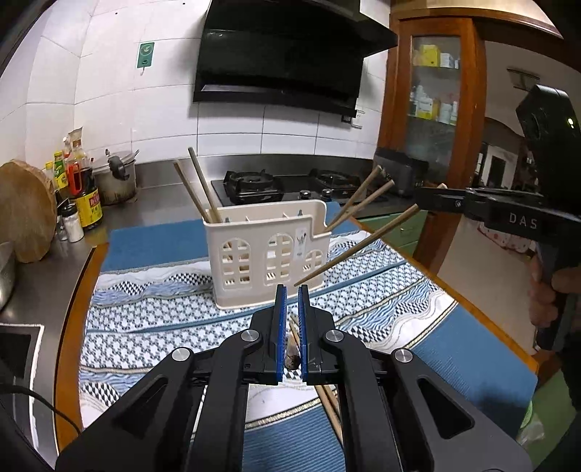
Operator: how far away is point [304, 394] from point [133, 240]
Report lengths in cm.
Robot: ~48.9 cm.
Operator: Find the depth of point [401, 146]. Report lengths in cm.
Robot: ~130.7 cm.
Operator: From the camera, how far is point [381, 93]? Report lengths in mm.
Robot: ~1234 mm.
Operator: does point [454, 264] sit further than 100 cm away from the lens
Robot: Yes.
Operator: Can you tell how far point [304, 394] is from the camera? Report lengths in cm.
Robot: ~22.1 cm.
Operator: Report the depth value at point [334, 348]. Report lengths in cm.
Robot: ~7.3 cm.
